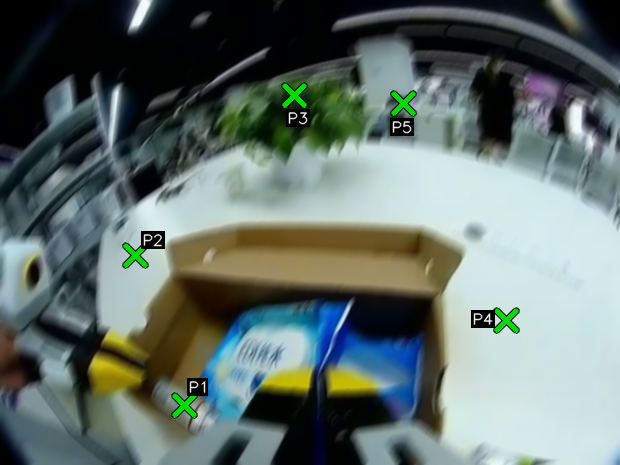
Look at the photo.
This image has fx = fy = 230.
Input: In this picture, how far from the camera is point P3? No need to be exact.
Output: 0.45 meters
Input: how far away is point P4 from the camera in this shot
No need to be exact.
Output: 0.18 meters
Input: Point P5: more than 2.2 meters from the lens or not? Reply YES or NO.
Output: YES
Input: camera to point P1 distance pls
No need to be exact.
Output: 0.15 meters
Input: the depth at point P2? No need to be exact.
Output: 0.53 meters
